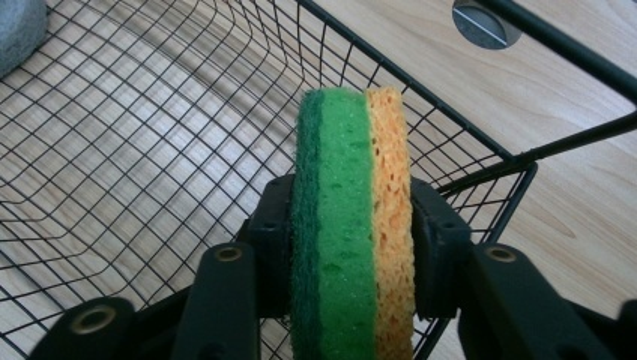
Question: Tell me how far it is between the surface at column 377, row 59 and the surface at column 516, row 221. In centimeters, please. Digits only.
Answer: 13.3

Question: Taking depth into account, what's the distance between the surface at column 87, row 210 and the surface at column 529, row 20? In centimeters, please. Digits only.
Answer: 19.3

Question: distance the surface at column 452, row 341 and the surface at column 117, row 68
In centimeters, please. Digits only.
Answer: 23.4

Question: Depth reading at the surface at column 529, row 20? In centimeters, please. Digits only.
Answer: 6.8

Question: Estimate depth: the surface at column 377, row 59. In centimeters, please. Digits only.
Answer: 11.5

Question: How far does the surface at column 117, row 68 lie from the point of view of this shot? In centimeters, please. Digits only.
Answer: 18.4

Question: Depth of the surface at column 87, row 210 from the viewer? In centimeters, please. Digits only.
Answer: 16.3

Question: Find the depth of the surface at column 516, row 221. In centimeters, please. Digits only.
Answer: 18.5

